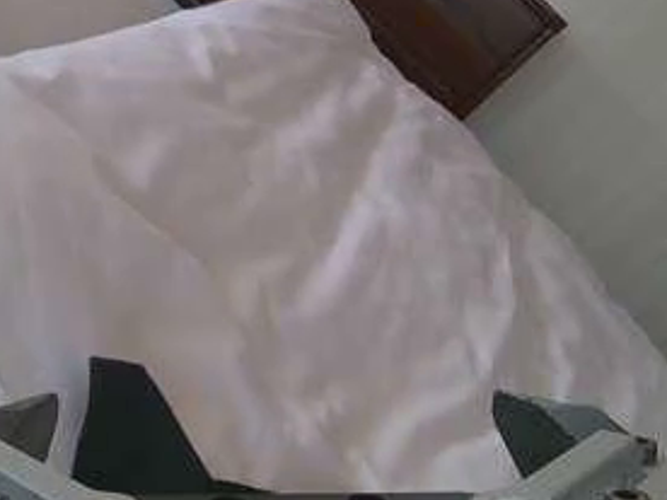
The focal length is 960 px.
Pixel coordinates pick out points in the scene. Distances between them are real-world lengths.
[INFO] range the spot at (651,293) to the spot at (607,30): 1.0 m.
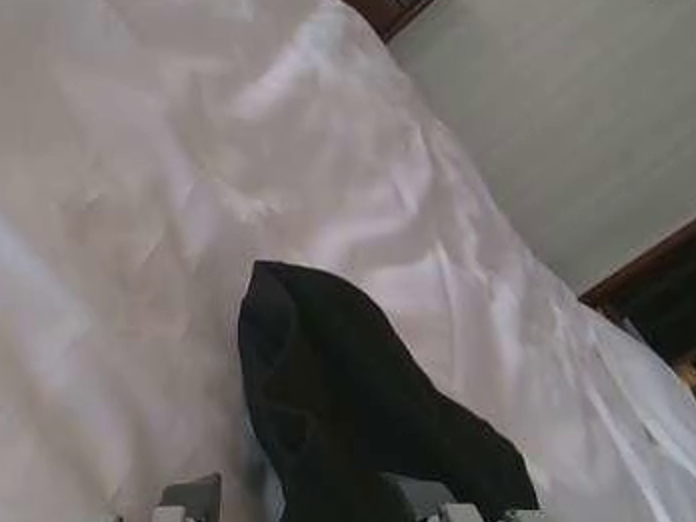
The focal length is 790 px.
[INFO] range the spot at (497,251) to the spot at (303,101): 0.5 m.
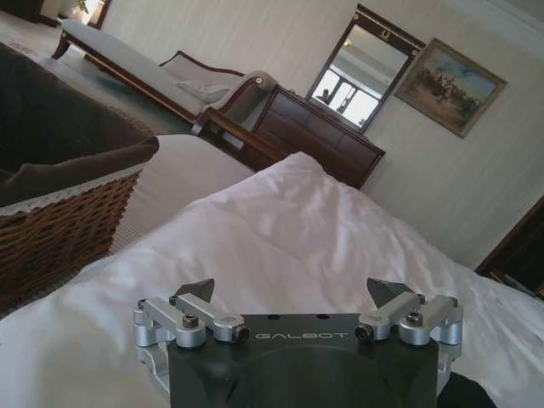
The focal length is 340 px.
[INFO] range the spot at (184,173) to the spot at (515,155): 3.4 m.
